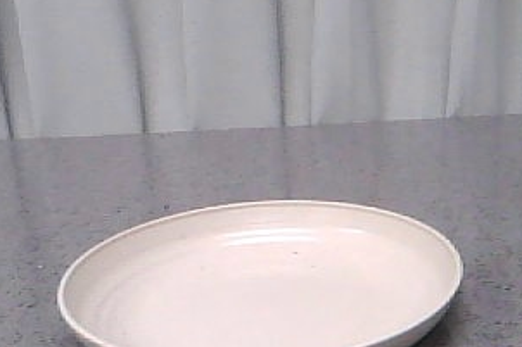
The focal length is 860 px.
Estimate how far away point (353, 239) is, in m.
0.501
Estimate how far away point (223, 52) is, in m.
0.800
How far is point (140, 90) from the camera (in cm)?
81.6
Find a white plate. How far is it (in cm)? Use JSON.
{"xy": [263, 296], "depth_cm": 45.0}
